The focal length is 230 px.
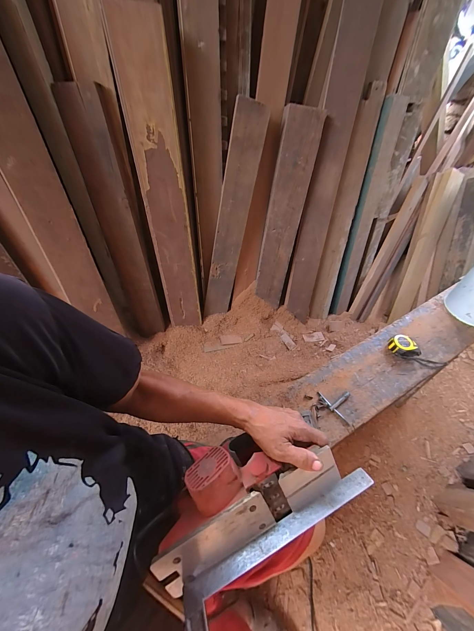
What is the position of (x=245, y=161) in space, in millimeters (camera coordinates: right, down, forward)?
(28, -503, 761)

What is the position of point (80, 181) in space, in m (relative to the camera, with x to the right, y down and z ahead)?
(-0.457, -0.393, 0.683)

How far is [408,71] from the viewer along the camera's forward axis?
81.9 cm

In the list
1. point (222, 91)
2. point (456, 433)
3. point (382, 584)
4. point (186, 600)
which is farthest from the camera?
point (456, 433)

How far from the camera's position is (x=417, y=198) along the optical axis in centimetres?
121.6

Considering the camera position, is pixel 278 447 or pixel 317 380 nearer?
pixel 278 447

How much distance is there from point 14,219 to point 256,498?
0.848 metres

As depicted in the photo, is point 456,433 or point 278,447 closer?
point 278,447

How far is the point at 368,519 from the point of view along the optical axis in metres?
0.920

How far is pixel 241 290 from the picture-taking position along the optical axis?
1.055 metres

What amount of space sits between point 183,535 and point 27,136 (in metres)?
0.806

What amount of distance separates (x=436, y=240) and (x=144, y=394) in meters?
1.574

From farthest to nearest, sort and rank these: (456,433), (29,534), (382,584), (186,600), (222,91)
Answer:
(456,433) → (382,584) → (222,91) → (186,600) → (29,534)

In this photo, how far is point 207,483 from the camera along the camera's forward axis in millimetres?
319

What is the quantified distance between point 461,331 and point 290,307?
61.2 cm

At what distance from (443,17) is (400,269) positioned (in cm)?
95.3

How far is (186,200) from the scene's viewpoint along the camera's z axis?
2.530ft

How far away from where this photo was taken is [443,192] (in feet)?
3.967

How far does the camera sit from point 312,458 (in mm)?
332

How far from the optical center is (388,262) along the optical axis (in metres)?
1.302

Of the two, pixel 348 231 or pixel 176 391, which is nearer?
pixel 176 391

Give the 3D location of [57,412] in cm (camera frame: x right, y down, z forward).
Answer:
(-17.6, 9.5, 22.9)

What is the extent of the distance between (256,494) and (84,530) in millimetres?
209
